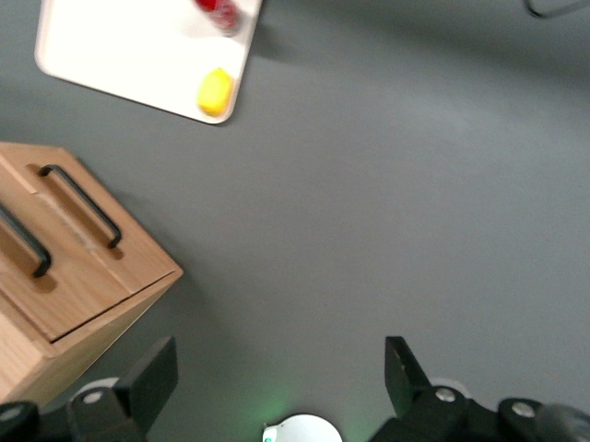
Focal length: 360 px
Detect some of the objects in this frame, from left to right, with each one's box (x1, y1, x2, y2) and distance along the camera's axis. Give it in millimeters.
- wooden drawer box: [0, 143, 182, 404], 487 mm
- white tray: [35, 0, 262, 124], 641 mm
- yellow block: [197, 68, 234, 117], 607 mm

